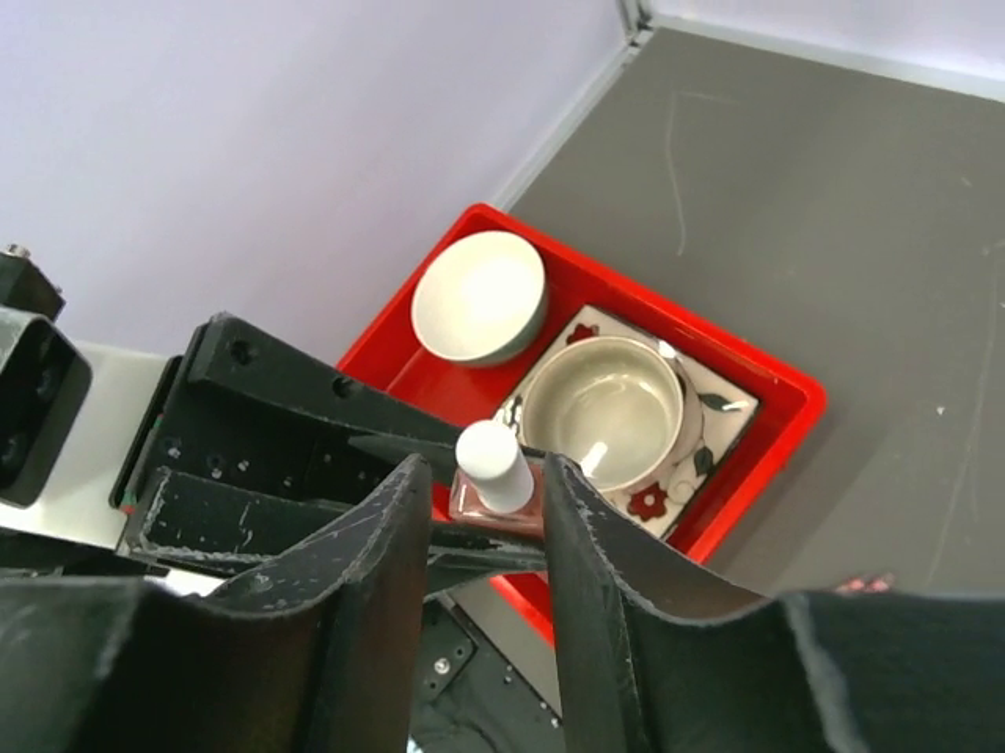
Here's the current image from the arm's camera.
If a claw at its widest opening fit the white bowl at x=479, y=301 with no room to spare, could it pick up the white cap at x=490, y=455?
yes

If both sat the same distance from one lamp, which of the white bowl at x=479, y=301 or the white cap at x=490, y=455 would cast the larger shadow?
the white bowl

